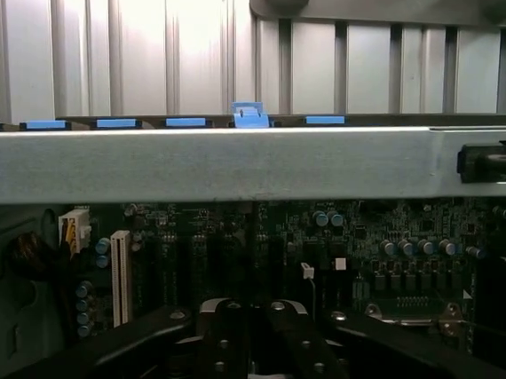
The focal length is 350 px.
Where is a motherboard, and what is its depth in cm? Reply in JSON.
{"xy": [394, 261], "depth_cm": 23.6}
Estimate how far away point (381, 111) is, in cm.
24.8
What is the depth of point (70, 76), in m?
0.243
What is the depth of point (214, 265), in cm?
23.5
